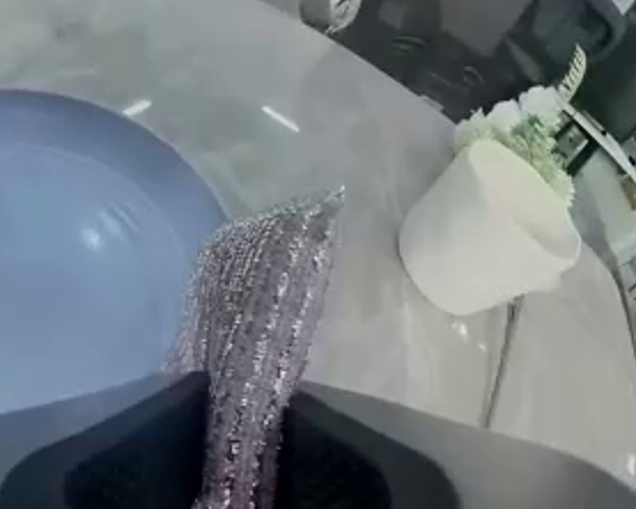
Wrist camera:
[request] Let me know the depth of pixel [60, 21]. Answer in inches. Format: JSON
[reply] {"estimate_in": 9.2}
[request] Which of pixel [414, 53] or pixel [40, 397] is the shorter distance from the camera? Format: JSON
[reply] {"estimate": "pixel [40, 397]"}
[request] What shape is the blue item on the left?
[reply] Round, with a curved rim
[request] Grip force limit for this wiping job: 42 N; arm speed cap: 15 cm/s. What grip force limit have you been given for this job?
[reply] My grip force limit is 42 N.
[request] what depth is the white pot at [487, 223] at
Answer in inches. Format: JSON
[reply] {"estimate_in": 7.8}
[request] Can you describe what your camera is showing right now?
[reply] My dark gripper is holding a sparkly, silvery striped cloth or pad over a shiny grey table, with a blue dish on the left and a white pot of flowers on the right.
